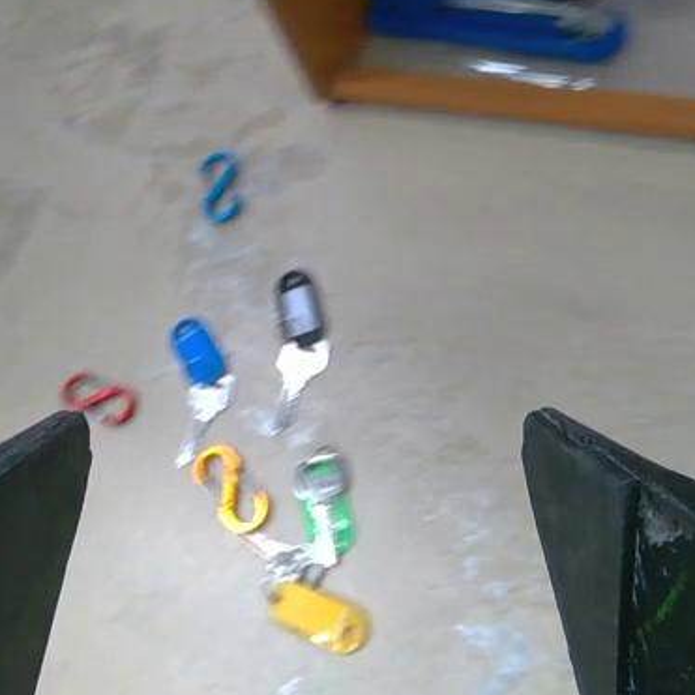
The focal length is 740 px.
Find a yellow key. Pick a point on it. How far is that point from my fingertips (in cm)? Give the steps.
Where the fingertips would meet: pixel (304, 423), depth: about 15.0 cm
Yellow key: pixel (317, 615), depth: about 33.9 cm
Forward = object depth - fingertip depth = 33.9 - 15.0 = 18.9 cm
Right of the fingertips: about 0.4 cm
Down from the fingertips: about 10.9 cm
Distance = sqrt(forward^2 + right^2 + down^2) = sqrt(18.9^2 + 0.4^2 + 10.9^2) = 21.8 cm
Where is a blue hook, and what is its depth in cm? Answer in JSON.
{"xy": [220, 186], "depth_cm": 45.9}
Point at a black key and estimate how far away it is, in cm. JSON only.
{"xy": [295, 310], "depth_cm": 40.8}
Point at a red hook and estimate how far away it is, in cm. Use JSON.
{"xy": [98, 398], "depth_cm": 43.3}
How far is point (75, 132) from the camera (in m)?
0.534
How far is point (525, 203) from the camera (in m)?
0.387
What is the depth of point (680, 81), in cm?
37.9
